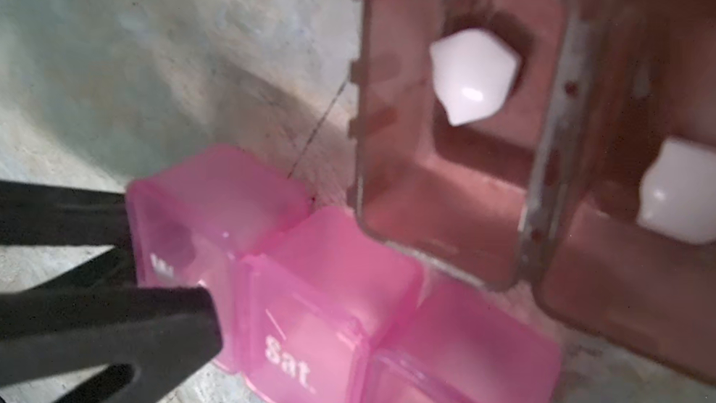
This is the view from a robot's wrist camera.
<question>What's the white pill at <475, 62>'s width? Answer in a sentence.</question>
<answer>It's about 1.4 centimeters across.</answer>
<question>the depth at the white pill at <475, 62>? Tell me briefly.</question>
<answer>About 7.4 centimeters from the camera.</answer>
